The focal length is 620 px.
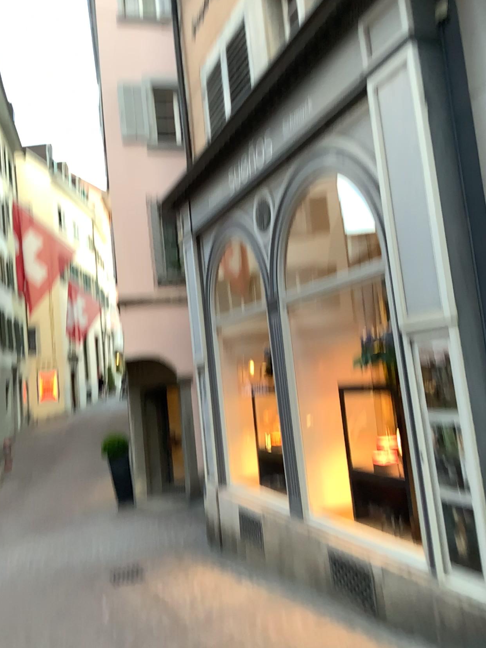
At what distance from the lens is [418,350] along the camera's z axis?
3.87m

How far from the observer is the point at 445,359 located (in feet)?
12.2

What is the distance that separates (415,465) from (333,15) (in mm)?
3066

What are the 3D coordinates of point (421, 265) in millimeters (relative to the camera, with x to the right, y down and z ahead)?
(1092, -359, 3791)

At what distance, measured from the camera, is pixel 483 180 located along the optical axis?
3564 millimetres

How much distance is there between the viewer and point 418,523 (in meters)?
4.08

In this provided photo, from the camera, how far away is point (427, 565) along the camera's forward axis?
4074 mm

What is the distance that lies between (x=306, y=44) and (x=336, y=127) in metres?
0.64

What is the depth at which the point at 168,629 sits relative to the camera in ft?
15.7

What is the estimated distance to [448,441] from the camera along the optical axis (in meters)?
3.77

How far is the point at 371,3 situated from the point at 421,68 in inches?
27.0

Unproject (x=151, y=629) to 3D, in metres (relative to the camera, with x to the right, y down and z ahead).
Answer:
(-0.69, 2.29, 4.81)

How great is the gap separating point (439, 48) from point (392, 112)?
0.46 metres

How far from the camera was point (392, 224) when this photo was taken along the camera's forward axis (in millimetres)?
4050

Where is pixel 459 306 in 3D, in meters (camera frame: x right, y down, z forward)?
(1.25, -0.10, 3.59)

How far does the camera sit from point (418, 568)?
13.8 ft
